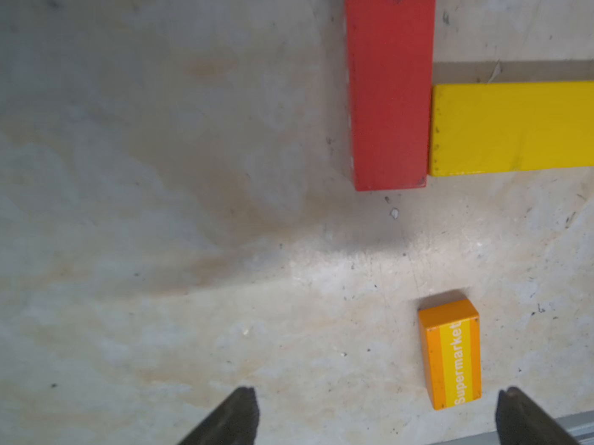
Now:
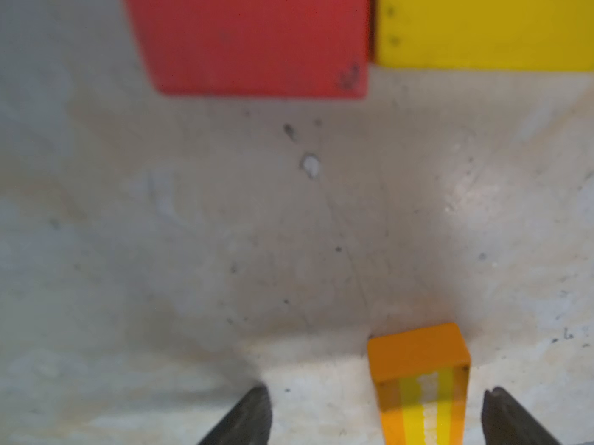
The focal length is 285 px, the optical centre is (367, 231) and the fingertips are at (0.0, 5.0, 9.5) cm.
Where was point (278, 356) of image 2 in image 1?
[367, 323]
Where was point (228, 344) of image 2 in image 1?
[342, 314]
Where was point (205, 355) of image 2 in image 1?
[328, 321]
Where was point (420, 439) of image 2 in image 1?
[454, 379]
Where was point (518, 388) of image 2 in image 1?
[515, 354]
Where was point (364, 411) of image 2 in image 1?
[413, 370]
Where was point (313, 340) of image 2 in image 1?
[387, 311]
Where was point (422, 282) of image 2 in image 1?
[448, 273]
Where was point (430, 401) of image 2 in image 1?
[458, 346]
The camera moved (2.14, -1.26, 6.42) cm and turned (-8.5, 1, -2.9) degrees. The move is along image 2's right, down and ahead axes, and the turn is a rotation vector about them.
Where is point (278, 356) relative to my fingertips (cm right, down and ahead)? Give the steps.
In image 1: (367, 323)
Lens distortion: small
With the camera's turn undone = (367, 323) rotated by (8.5, -1, 2.9) degrees = (359, 278)
Parallax in x = 359 - 278 = 81 px
Pixels from centre = 359 - 367 = -8 px
Depth = (focal length · move right - pixels from centre · move ahead) / parallax = (285 · 2.14 - (-8) · 6.42) / 81 = (609.9 - (-51.36)) / 81 = 661.26 / 81 = 8.2 cm
Right of the camera ≈ -2.5 cm
Down from the camera ≈ 3.4 cm
Offset = (right, down, depth) - fingertips = (-2.5, 3.4, 8.2) - (0.0, 5.0, 9.5) = (-2.5, -1.6, -1.3) cm
Between the fingers? no
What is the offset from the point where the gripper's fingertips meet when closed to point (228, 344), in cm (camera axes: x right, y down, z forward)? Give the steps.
In image 1: (342, 314)
Lens distortion: small
With the camera's turn undone = (342, 314) rotated by (8.5, -1, 2.9) degrees = (335, 268)
Parallax in x = 335 - 228 = 107 px
Pixels from centre = 335 - 367 = -32 px
Depth = (focal length · move right - pixels from centre · move ahead) / parallax = (285 · 2.14 - (-32) · 6.42) / 107 = (609.9 - (-205.44)) / 107 = 815.34 / 107 = 7.6 cm
Right of the camera ≈ -3.7 cm
Down from the camera ≈ 2.8 cm
Offset = (right, down, depth) - fingertips = (-3.7, 2.8, 7.6) - (0.0, 5.0, 9.5) = (-3.7, -2.2, -1.9) cm
Between the fingers? no
